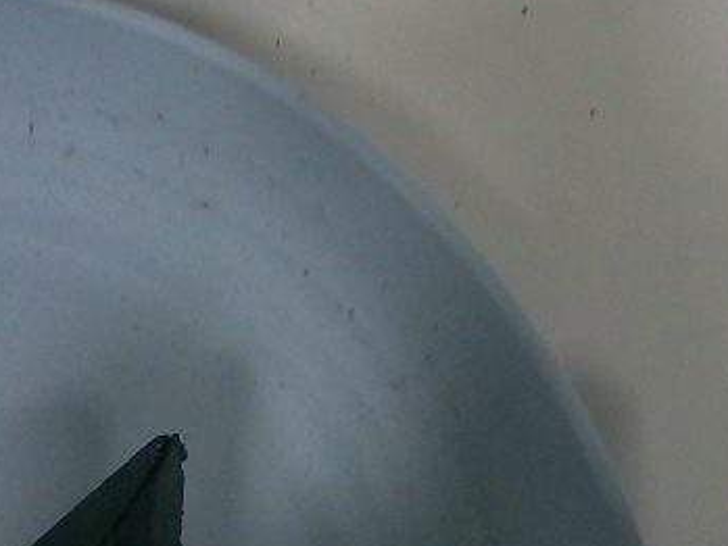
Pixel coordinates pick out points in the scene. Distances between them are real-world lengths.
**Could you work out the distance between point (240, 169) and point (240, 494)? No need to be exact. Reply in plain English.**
Just about 47mm.

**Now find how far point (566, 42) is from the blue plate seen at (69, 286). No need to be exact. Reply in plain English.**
That's roughly 95mm.

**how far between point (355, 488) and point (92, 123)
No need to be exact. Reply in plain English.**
About 66mm apart.

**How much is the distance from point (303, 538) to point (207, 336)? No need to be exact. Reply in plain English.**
I get 33mm.

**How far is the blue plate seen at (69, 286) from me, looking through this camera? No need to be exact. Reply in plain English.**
I'd estimate 130mm.

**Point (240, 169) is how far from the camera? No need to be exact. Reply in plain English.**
Somewhere near 122mm.

